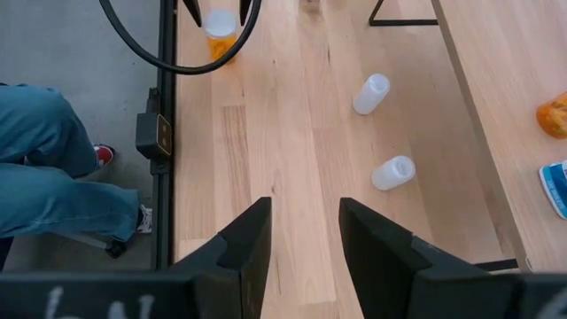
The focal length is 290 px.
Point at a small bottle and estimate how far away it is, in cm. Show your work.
Position in the image: (375, 89)
Edge pixels: (359, 112), (384, 75)
Size in the image = √((384 − 359)² + (112 − 75)²) = 45 px
Physical size ≈ 6.2 cm
Distance = focal length × physical size / size in the image = 290 × 6.2 / 45 = 40.0 cm
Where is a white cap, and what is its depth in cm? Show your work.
Position in the image: (394, 173)
Edge pixels: (387, 161), (398, 184)
Size in the image = √((398 − 387)² + (184 − 161)²) = 25 px
Physical size ≈ 3.2 cm
Distance = focal length × physical size / size in the image = 290 × 3.2 / 25 = 37.1 cm
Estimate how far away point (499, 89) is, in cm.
28.6
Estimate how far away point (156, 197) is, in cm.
36.5
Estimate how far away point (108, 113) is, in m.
1.248
